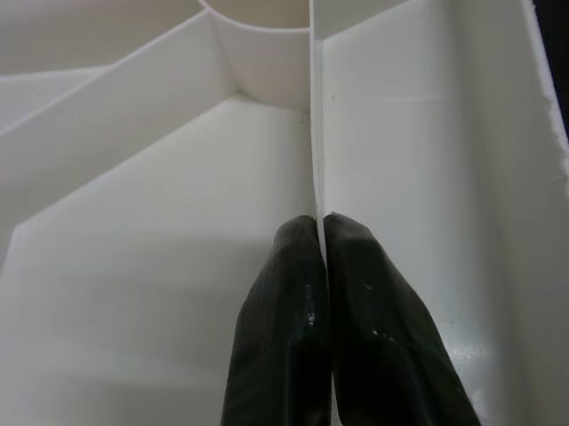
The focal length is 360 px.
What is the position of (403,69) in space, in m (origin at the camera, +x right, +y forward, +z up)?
(0.047, 0.146, 0.058)

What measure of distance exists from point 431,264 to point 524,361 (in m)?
0.03

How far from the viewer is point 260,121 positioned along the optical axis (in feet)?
0.49

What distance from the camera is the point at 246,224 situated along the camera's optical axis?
0.449ft

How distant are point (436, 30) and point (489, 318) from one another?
0.387ft

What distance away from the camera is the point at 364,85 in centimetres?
14.5

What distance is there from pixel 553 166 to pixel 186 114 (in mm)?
136

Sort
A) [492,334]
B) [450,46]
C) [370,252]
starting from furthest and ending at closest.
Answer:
[450,46], [492,334], [370,252]

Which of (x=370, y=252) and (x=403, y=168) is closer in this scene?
(x=370, y=252)

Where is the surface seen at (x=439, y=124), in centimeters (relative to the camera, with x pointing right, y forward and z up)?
(5.8, 13.7, 3.3)

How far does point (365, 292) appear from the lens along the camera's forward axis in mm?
66

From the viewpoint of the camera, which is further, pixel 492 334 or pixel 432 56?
pixel 432 56

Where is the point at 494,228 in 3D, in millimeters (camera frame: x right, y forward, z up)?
(58, 100, -5)

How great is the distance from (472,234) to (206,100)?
118 millimetres

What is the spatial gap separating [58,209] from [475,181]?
0.588ft

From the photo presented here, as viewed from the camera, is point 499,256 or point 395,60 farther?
point 395,60

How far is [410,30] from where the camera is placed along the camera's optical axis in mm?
154

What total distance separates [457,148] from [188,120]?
4.47 inches

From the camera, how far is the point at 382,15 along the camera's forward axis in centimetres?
16.1

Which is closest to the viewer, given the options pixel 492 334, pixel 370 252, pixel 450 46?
pixel 370 252

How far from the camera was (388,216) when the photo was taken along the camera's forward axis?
0.12 metres

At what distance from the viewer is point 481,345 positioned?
100 mm

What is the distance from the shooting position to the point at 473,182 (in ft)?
0.39
